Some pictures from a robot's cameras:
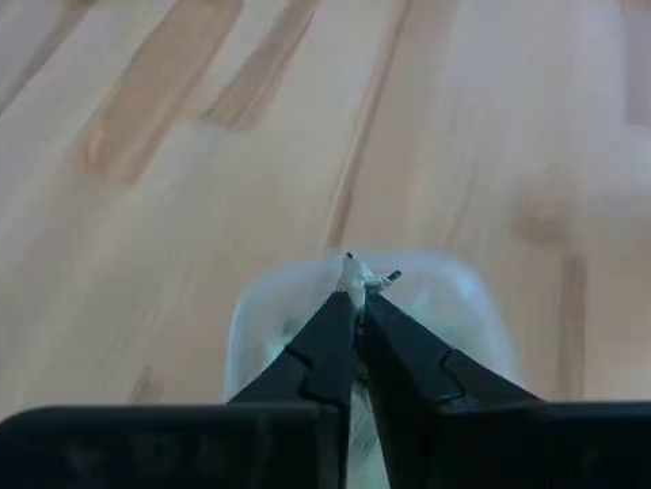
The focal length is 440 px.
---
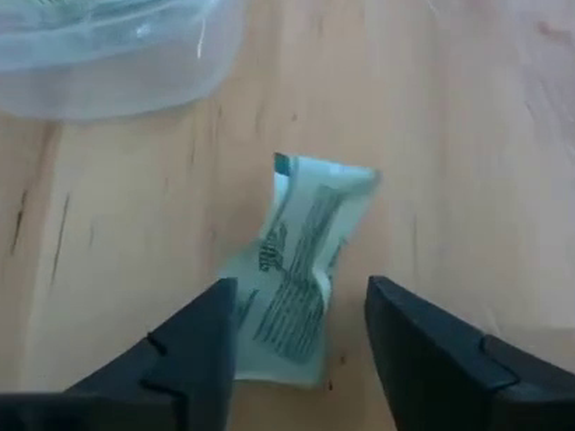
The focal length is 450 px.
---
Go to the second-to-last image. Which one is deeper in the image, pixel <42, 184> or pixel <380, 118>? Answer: Pixel <380, 118> is more distant.
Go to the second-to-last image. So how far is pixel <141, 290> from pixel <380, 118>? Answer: Approximately 15.1 centimetres.
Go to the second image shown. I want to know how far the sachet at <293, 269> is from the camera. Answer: 10.4 centimetres.
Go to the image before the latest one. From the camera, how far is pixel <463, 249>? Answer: That's 20.9 centimetres.
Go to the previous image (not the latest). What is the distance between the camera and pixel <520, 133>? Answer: About 24.5 centimetres.
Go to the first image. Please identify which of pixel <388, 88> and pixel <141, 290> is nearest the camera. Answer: That's pixel <141, 290>.
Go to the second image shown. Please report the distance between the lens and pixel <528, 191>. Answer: It's roughly 11.2 centimetres from the lens.
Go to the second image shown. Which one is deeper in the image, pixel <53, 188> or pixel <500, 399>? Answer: Pixel <53, 188> is further away.
